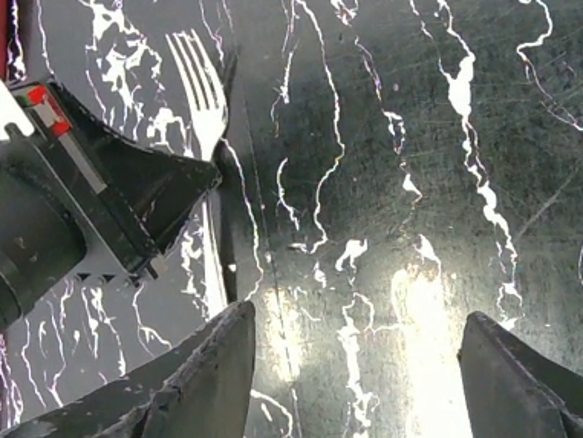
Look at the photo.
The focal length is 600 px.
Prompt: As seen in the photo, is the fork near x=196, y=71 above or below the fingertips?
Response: above

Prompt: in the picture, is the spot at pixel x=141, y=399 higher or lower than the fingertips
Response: lower

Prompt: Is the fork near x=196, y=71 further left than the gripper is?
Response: yes

